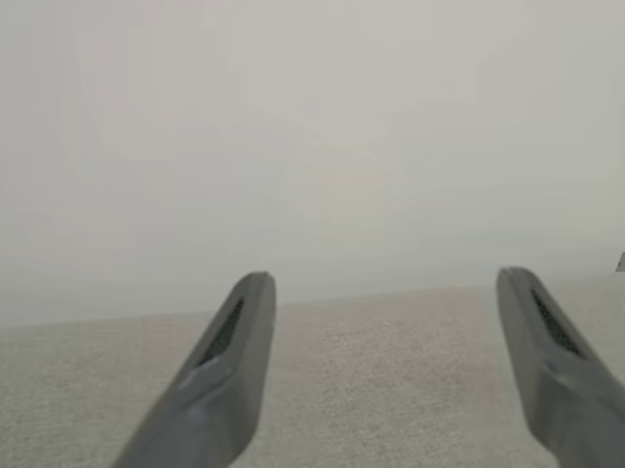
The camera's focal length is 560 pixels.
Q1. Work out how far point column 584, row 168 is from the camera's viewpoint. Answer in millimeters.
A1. Seen from the camera, point column 584, row 168 lies at a depth of 610 mm.

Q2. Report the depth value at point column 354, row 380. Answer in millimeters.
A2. Point column 354, row 380 has a depth from the camera of 290 mm.

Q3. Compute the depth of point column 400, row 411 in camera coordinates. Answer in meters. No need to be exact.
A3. The z-distance from the camera to point column 400, row 411 is 0.27 m.

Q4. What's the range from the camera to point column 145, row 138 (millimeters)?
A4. From the lens, point column 145, row 138 is about 445 mm away.

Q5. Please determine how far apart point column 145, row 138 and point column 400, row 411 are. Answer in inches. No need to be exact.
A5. A string stretched from point column 145, row 138 to point column 400, row 411 would measure 12 in.

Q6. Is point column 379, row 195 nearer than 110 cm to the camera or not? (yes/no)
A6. yes

